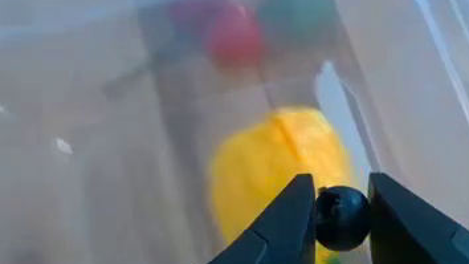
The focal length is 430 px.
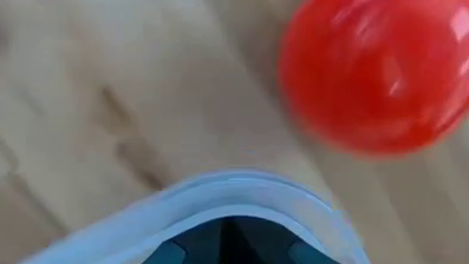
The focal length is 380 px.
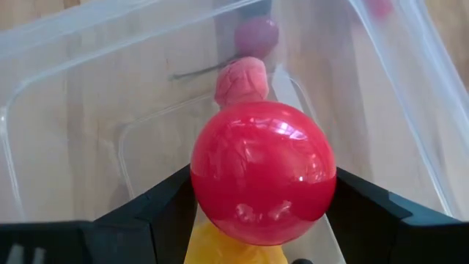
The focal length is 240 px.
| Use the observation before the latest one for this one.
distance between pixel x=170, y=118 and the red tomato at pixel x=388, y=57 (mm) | 71 |
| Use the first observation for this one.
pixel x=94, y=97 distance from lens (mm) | 194 |
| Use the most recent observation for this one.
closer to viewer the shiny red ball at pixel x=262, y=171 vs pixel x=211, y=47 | shiny red ball at pixel x=262, y=171 |
